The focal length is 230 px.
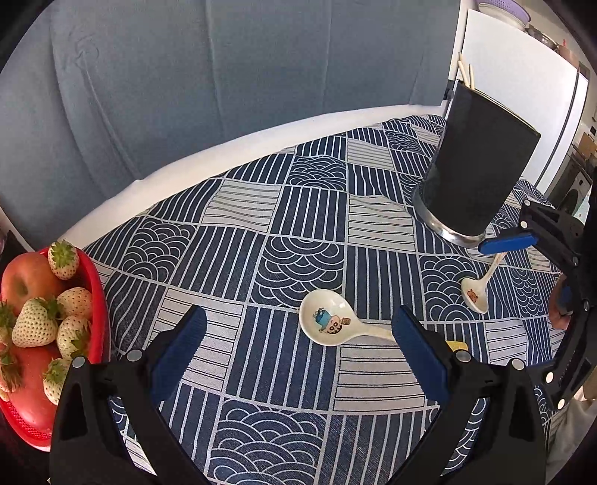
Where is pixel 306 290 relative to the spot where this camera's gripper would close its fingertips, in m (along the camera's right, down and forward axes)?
(0.007, 0.004, 0.053)

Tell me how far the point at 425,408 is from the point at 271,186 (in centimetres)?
27.0

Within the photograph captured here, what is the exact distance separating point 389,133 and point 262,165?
263 millimetres

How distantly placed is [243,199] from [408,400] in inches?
9.82

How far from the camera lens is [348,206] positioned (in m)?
0.24

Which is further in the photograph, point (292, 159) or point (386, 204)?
point (292, 159)

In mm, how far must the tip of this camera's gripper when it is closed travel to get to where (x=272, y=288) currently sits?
55

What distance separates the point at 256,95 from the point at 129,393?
36.3 cm

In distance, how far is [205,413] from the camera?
0.385 feet

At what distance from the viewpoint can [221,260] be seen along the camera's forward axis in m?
0.20

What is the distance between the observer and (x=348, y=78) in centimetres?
35.3

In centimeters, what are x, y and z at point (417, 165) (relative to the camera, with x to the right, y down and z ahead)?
(19.2, -12.4, 31.7)

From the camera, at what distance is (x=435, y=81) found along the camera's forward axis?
0.50 metres

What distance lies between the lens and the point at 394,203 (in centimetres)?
25.1

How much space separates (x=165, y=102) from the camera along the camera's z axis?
0.713ft

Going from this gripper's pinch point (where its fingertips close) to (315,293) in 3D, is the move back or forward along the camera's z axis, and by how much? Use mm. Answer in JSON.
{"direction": "forward", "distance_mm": 34}

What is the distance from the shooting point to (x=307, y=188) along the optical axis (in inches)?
10.24

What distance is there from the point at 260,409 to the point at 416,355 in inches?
4.29

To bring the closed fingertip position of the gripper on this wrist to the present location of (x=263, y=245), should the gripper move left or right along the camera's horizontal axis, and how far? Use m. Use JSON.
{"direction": "left", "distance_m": 0.031}

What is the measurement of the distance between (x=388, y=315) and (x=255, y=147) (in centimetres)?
28.2

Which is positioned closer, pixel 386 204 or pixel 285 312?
pixel 285 312

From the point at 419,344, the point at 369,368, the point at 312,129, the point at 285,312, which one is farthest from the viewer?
the point at 312,129

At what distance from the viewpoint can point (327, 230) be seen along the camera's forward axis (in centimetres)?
22.3

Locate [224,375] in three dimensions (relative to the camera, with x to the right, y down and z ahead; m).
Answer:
(-0.051, 0.094, 0.137)

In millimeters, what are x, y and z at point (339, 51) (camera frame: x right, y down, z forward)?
(74, -337, 294)

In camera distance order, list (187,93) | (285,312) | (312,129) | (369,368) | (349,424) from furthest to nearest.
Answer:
(312,129) → (187,93) → (285,312) → (369,368) → (349,424)

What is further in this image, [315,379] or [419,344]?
[315,379]
